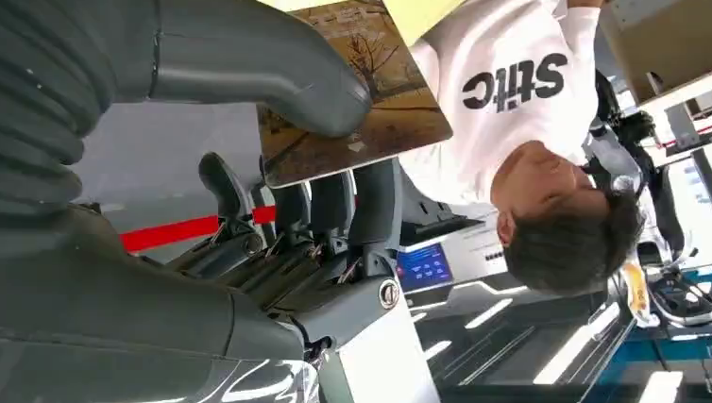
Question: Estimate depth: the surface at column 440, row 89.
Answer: The surface at column 440, row 89 sits about 727 mm away.

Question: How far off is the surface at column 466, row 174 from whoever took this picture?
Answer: 763 mm from the camera.

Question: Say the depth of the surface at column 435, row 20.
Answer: 572 mm from the camera.

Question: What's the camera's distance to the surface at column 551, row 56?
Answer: Looks like 754 mm.

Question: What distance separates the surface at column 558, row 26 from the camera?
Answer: Roughly 769 mm from the viewpoint.

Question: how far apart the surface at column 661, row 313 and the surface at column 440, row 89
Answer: Best guess: 1644 mm.

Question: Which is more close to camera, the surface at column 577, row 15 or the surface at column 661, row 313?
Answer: The surface at column 577, row 15 is the nearer one.

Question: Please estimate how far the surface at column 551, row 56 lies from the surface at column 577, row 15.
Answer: The distance is about 119 mm.

